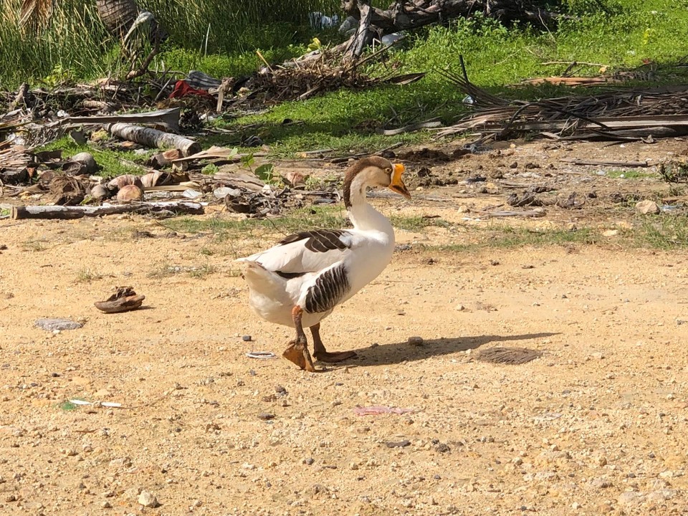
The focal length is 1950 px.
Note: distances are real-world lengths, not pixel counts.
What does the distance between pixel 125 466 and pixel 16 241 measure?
31.1ft

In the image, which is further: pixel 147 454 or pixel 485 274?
pixel 485 274

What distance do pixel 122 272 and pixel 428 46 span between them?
20771 millimetres

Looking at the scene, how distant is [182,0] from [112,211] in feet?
61.8

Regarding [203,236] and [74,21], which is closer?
[203,236]

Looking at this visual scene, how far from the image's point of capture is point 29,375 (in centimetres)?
1026

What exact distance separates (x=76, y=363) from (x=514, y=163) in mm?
12219

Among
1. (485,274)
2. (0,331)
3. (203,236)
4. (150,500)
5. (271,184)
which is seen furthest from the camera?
(271,184)

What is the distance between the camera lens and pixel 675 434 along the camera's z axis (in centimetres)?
832

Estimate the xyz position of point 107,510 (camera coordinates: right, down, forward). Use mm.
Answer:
(-880, 939, 7230)

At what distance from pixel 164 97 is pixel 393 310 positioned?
21.3 meters

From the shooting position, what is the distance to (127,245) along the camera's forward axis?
16.7m

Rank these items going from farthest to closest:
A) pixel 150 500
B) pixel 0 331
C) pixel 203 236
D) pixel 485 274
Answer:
pixel 203 236
pixel 485 274
pixel 0 331
pixel 150 500

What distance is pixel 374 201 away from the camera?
1992 cm

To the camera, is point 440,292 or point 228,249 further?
point 228,249

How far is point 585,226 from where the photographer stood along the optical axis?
17.3 m

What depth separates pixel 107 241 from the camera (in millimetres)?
17000

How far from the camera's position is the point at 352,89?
32.2 meters

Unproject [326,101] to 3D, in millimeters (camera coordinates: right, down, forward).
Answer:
(-282, -2519, 31297)

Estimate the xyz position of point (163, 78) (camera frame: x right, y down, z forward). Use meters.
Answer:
(-3.18, -3.17, 34.34)

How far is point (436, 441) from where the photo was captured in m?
8.39

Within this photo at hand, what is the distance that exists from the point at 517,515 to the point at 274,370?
3.66 metres

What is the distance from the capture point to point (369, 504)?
732cm
